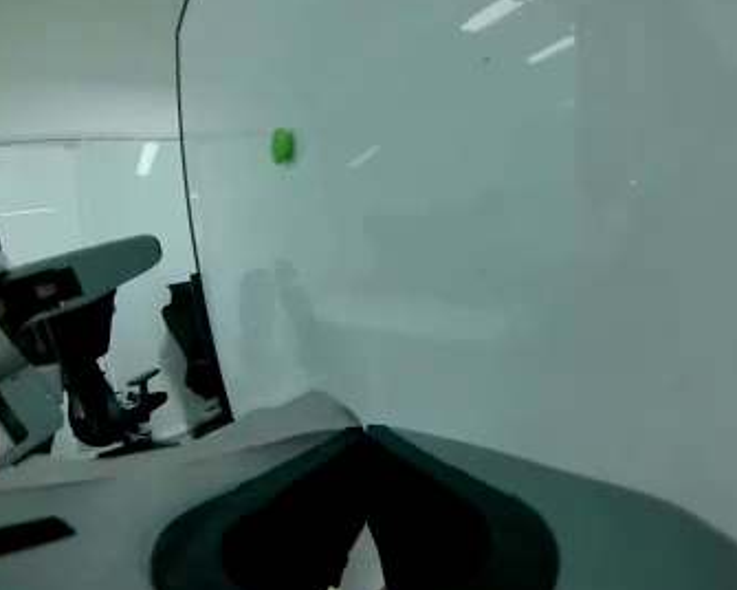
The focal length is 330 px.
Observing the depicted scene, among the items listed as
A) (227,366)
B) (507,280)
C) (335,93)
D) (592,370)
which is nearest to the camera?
(592,370)

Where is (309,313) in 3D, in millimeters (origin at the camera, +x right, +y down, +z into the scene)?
(-48, 15, 268)

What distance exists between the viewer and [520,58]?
10.0 cm

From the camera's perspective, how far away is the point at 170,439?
91.99 inches

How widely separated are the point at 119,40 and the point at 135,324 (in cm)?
236.9

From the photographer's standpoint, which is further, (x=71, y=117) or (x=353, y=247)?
(x=71, y=117)

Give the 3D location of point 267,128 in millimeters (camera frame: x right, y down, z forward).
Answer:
(-93, -152, 275)

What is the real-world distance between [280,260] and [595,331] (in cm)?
25.2

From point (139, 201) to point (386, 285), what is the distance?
281.0cm

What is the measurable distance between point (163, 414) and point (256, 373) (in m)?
2.52

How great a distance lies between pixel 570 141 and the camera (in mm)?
95

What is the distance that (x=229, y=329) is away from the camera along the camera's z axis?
1.686ft

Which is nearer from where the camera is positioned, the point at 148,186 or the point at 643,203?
the point at 643,203

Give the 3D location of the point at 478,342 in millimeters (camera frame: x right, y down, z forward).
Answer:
(49, 21, 144)

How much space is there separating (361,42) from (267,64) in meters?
0.15

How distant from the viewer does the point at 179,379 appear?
7.927 feet

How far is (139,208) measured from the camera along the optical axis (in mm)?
2232

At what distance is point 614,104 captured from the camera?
8.1 cm

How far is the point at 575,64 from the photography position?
86 mm

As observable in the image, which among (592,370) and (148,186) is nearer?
(592,370)

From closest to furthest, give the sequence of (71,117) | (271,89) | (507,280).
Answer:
(507,280), (271,89), (71,117)

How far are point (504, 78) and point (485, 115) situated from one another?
0.054 feet

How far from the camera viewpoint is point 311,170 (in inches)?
8.95
